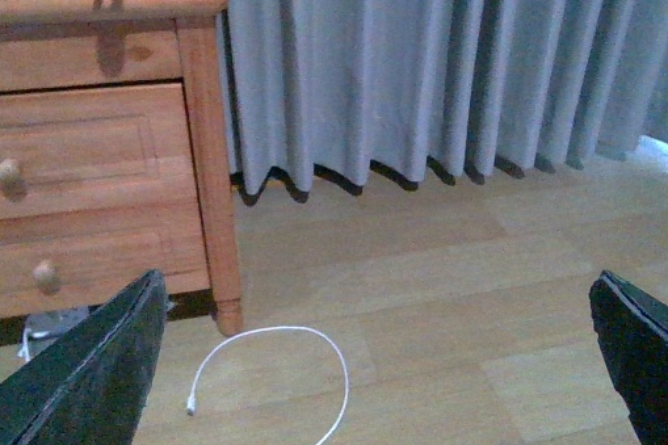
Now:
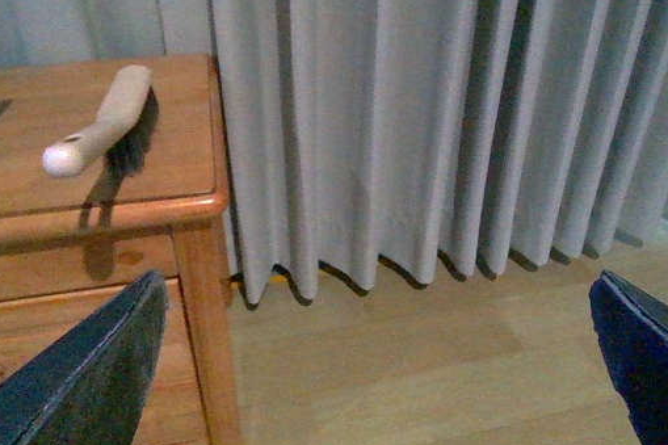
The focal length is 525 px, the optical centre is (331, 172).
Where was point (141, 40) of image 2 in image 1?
hidden
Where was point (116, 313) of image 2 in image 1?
on the gripper
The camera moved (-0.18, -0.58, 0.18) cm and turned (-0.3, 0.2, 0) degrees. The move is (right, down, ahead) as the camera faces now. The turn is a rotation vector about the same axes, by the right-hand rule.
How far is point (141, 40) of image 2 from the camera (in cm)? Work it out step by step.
In image 1: hidden, so can't triangulate
Depth by eye ~ 78.2 cm
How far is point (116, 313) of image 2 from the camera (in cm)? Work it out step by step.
In image 1: it moves with the camera, so can't triangulate
Depth by eye ~ 8.4 cm
